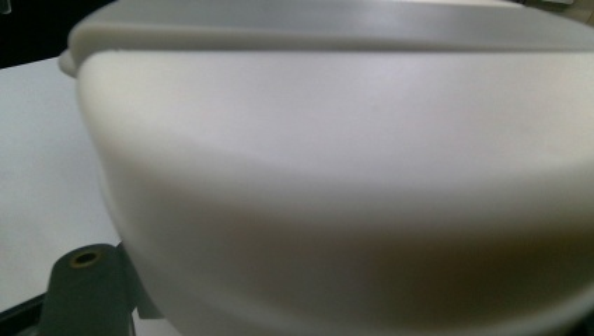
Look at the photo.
The distance from the camera to the surface at [25, 67] is 32.3 cm.
The distance of the surface at [31, 74] from the surface at [25, 67] is about 2.6 cm.
Of the two, the surface at [41, 284] and the surface at [14, 165], the farther is the surface at [14, 165].
